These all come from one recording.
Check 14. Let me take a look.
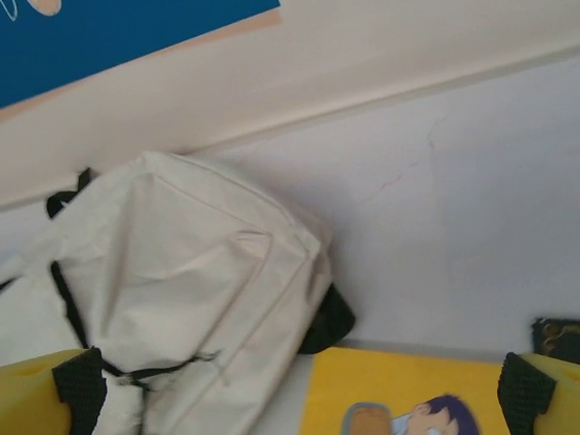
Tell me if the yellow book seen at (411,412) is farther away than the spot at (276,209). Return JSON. {"estimate": false}
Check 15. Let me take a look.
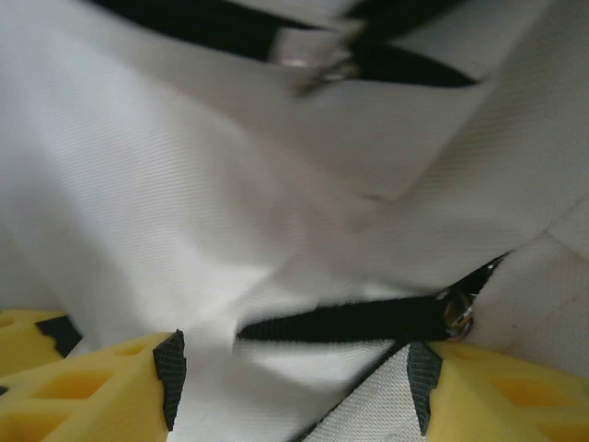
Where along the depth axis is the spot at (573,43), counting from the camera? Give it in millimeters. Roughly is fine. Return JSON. {"estimate_mm": 68}
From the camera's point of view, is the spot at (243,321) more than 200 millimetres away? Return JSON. {"estimate": false}
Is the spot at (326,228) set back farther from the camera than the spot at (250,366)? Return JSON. {"estimate": false}
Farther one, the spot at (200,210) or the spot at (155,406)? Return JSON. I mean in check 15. {"estimate": "spot at (200,210)"}
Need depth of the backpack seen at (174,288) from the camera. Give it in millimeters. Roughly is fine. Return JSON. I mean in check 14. {"estimate_mm": 341}
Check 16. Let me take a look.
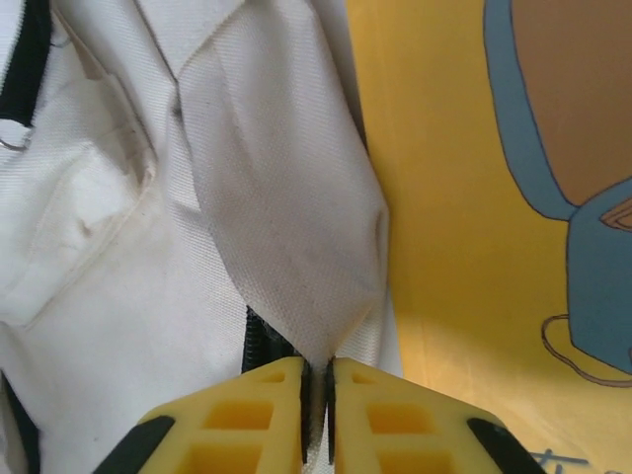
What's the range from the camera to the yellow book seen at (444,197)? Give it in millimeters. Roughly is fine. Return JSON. {"estimate_mm": 89}
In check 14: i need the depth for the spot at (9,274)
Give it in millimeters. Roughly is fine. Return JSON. {"estimate_mm": 463}
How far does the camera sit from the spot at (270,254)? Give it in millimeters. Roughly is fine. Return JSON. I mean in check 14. {"estimate_mm": 337}
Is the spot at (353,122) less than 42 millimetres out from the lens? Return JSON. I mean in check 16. {"estimate": false}
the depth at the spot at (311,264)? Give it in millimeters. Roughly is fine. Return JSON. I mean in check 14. {"estimate_mm": 308}
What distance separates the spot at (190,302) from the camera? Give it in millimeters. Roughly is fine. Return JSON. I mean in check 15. {"estimate_mm": 134}
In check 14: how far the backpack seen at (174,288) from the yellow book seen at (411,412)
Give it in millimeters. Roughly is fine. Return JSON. {"estimate_mm": 206}
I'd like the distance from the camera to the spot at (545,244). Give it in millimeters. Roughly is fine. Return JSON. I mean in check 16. {"estimate_mm": 79}
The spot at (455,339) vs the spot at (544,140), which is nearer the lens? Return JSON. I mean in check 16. {"estimate": "spot at (544,140)"}
